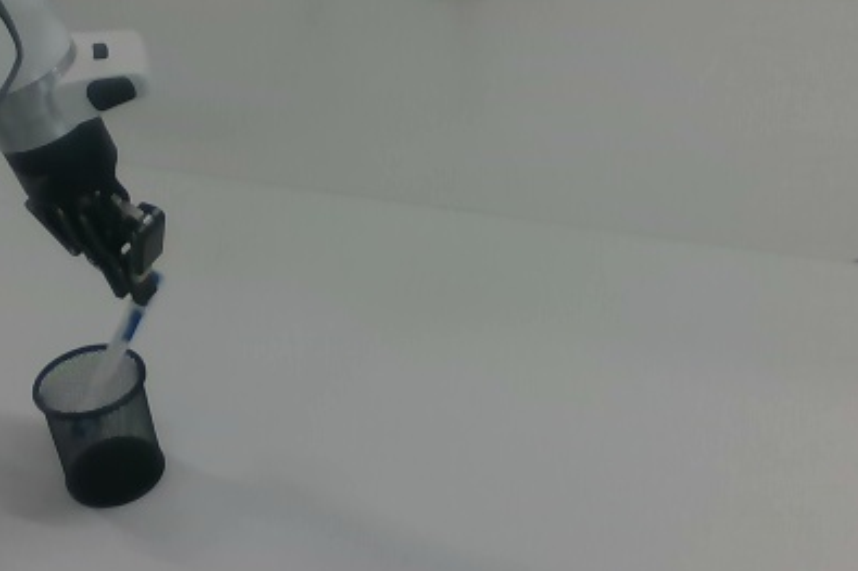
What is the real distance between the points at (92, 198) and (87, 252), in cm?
7.8
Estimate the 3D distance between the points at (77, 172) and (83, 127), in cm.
3.3
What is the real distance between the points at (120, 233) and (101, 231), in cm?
2.4
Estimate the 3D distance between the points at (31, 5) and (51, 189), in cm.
14.0
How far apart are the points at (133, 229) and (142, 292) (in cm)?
9.2
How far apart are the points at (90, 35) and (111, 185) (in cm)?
10.8
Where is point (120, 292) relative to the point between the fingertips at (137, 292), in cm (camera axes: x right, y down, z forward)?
-1.4, 0.0, 0.0
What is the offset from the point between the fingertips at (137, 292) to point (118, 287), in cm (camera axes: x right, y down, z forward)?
-1.5, -0.4, -0.2
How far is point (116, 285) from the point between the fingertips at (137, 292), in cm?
1.8
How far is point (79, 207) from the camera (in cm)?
98.1
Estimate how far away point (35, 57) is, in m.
0.875
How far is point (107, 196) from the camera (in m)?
0.954
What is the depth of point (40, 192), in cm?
94.3
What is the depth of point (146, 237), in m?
0.960
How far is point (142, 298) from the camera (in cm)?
103.4
